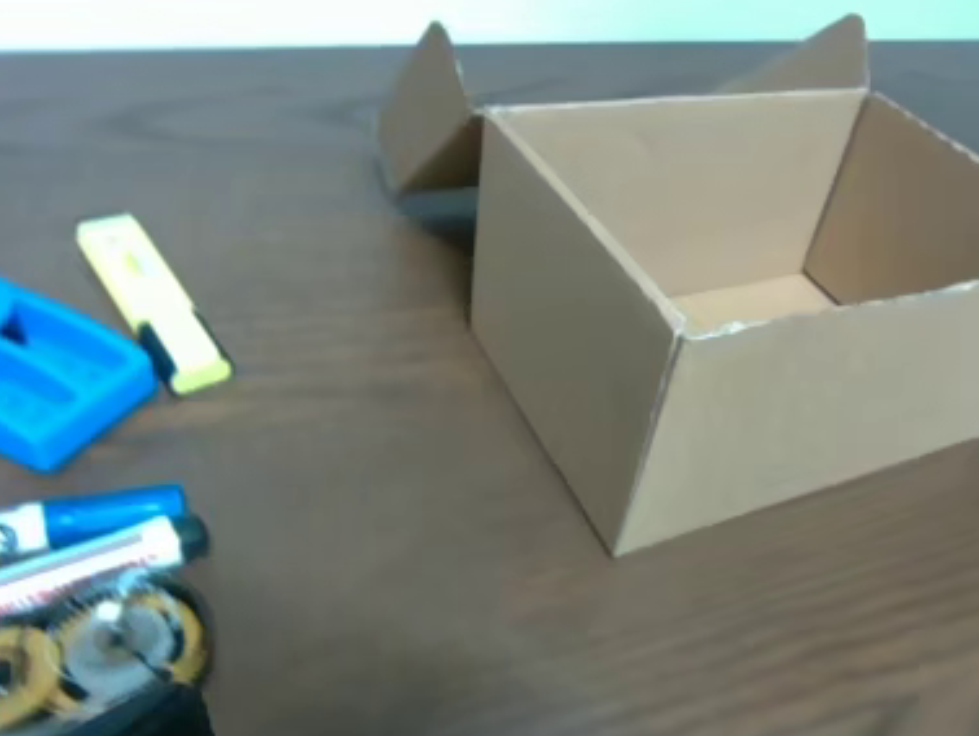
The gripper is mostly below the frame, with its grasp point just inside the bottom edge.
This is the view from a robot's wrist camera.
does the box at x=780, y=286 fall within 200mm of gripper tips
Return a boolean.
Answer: False
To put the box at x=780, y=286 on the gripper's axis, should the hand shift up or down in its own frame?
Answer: Down
